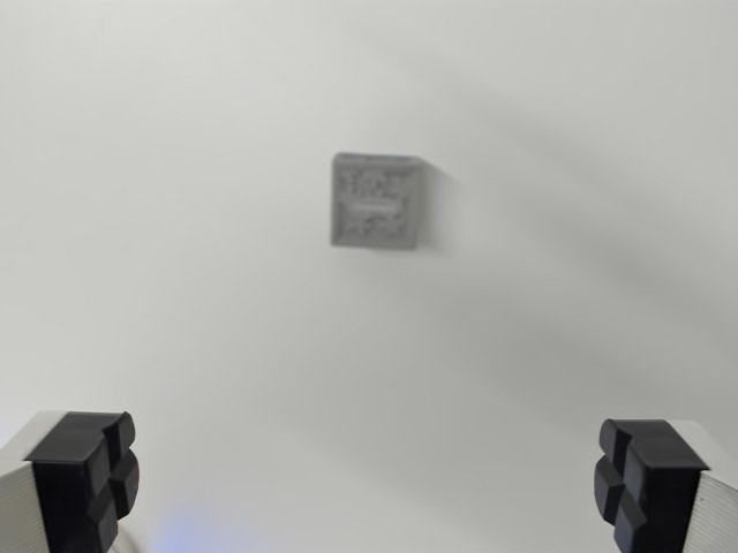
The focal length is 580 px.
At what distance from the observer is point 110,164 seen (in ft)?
1.303

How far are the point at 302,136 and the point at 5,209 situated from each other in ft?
0.694

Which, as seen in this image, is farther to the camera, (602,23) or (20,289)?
(20,289)

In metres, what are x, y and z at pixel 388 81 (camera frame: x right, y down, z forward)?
(0.006, -0.129, 0.383)

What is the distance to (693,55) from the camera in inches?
14.92

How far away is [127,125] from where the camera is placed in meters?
0.390

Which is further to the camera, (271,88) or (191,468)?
(191,468)

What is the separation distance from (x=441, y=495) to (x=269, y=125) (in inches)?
12.24

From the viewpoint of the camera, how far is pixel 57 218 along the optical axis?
406mm

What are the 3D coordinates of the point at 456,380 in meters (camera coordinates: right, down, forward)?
(0.058, 0.077, 0.440)

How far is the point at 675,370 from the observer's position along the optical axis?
43.6 cm

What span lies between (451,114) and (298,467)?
0.289 meters

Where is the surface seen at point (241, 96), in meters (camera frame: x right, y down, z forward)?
(-0.090, -0.120, 0.386)

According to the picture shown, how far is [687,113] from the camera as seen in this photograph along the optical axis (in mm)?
389

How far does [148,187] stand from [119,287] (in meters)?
0.077

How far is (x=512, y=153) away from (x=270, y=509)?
1.088 feet

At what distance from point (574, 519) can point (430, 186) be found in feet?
0.954

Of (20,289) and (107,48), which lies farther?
(20,289)

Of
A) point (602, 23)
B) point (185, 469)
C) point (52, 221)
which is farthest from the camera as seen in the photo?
point (185, 469)

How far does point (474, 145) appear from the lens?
0.394 m

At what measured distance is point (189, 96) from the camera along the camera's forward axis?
0.386 meters

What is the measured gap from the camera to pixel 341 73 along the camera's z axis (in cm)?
38.2

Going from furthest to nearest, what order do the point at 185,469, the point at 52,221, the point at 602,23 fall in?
1. the point at 185,469
2. the point at 52,221
3. the point at 602,23
